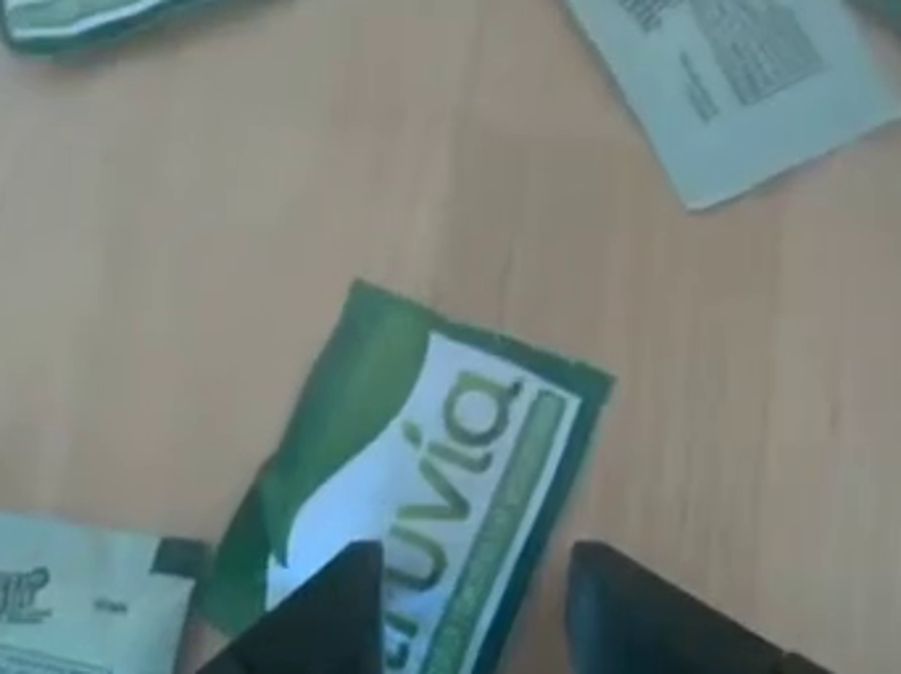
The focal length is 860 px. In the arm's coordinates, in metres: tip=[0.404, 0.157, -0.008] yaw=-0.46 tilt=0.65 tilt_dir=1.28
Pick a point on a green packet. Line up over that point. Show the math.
Green packet: pixel (404, 506)
Where the gripper would land: (489, 597)
Offset right in the image: about -0.010 m
Offset up in the image: about 0.012 m
Image right, in the arm's axes = (cos(yaw), sin(yaw)) = (cos(-0.46), sin(-0.46)) = (0.896, -0.444)
Image up, in the arm's axes = (-sin(yaw), cos(yaw)) = (0.444, 0.896)
Move = offset right * image right + offset up * image up = -0.010 * (0.896, -0.444) + 0.012 * (0.444, 0.896) = (-0.004, 0.015) m
Target = tip + move = (0.404, 0.157) + (-0.004, 0.015) = (0.400, 0.172) m
Distance to move = sqrt((-0.004)^2 + 0.015^2) = 0.016 m
Already lined up (within 0.02 m)? 0.016 < 0.02, so yes
